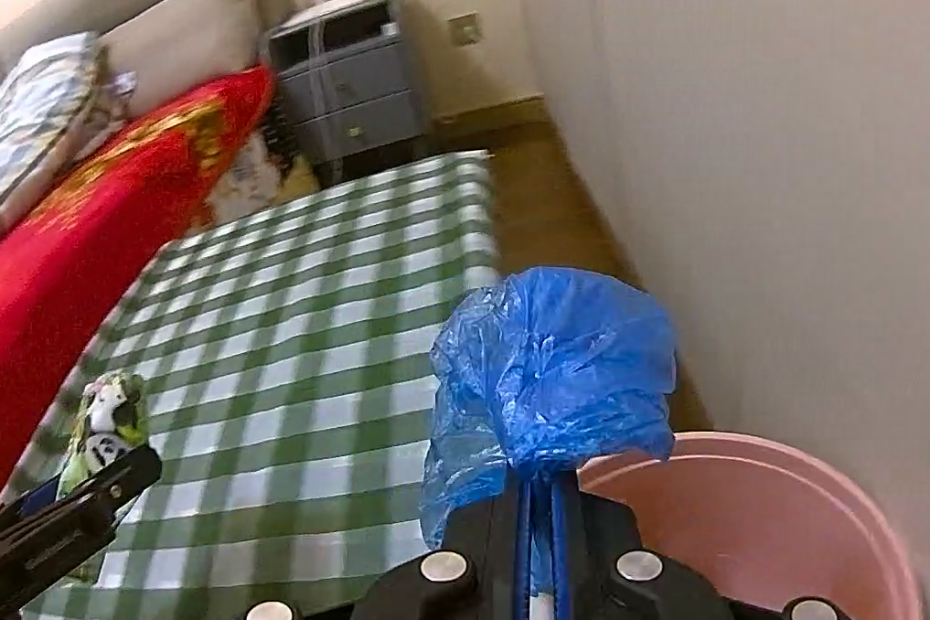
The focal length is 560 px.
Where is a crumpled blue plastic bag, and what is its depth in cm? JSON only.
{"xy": [553, 372], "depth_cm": 11.3}
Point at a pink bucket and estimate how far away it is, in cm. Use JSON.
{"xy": [805, 518], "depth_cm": 31.7}
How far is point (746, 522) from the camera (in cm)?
35.2
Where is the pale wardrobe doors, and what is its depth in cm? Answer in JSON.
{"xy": [905, 134], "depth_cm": 19.8}
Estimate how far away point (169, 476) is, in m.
0.342
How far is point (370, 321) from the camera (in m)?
0.445
